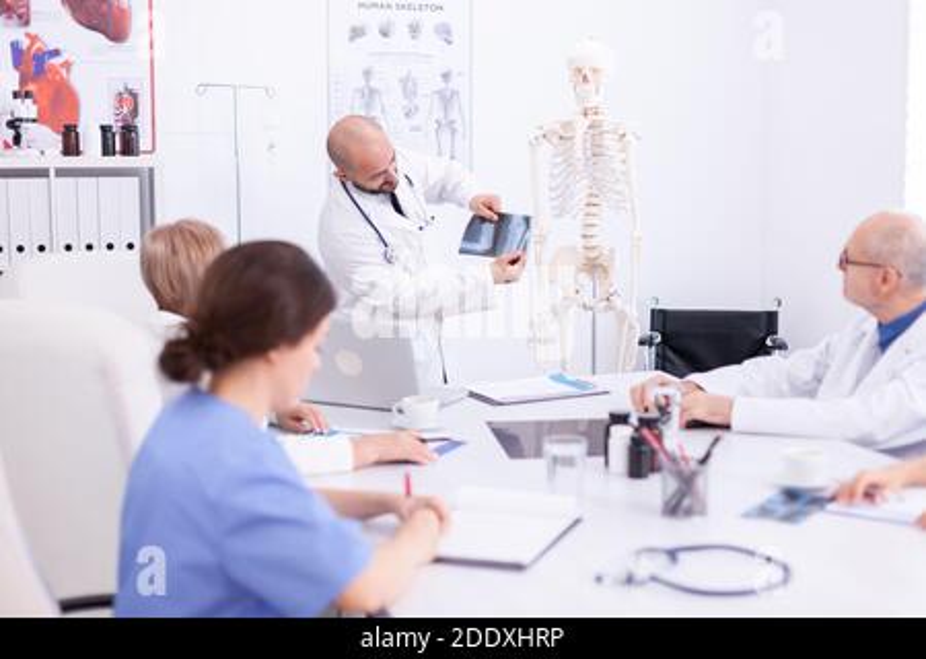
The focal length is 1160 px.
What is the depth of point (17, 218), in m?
3.748
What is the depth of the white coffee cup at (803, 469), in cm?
198.0
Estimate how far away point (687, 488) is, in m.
1.854
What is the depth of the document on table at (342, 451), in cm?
214.8
